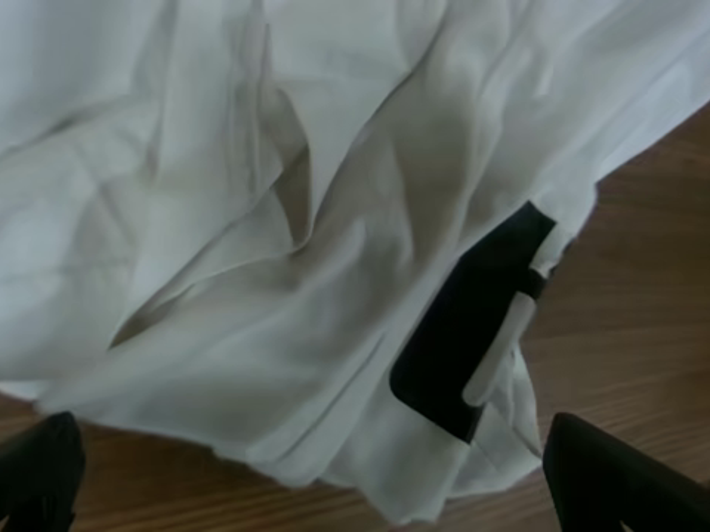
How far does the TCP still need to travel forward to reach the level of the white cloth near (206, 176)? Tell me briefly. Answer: About 2.2 inches.
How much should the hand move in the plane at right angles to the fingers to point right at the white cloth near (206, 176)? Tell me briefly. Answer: Adjust 1.1 inches to the left and 1.5 inches up.
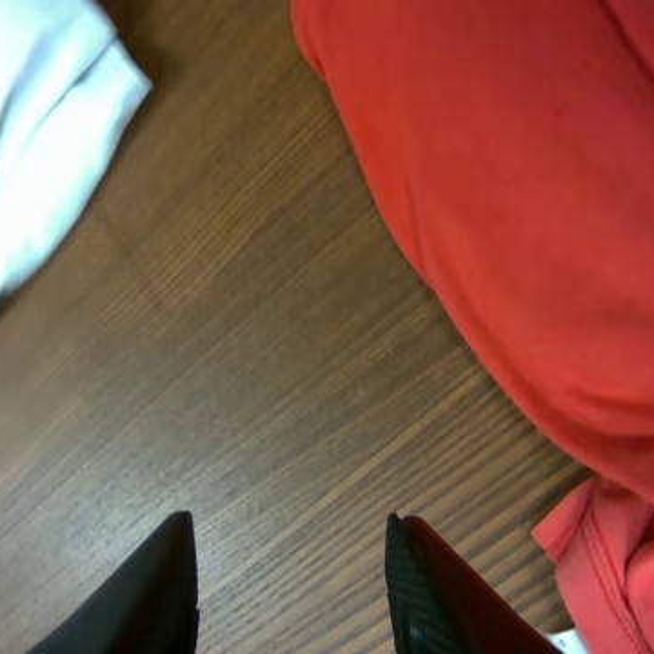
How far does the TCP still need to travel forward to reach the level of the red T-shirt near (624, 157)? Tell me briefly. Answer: About 6.0 inches.
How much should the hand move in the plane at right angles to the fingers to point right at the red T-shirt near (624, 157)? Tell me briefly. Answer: Adjust 4.6 inches to the right and 1.5 inches up.
